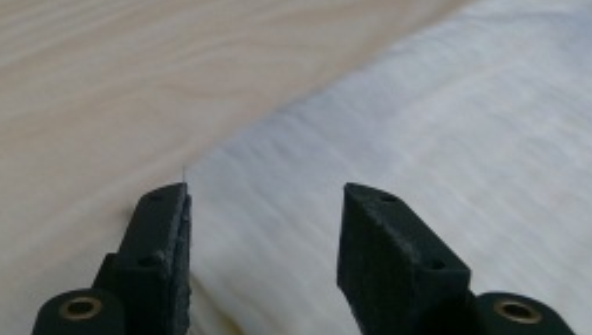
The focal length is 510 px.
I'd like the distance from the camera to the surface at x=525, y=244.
approx. 16.9cm
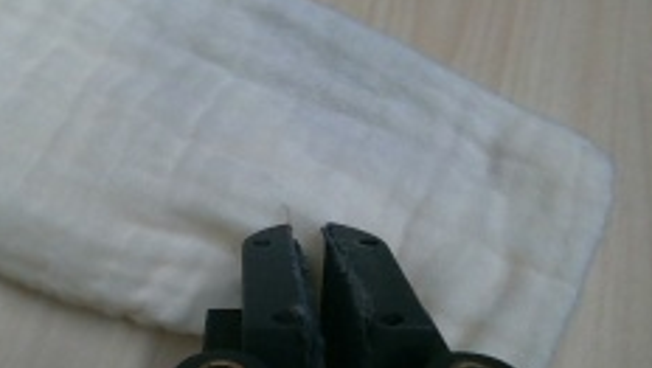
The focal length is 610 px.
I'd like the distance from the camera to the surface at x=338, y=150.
approx. 13.4cm
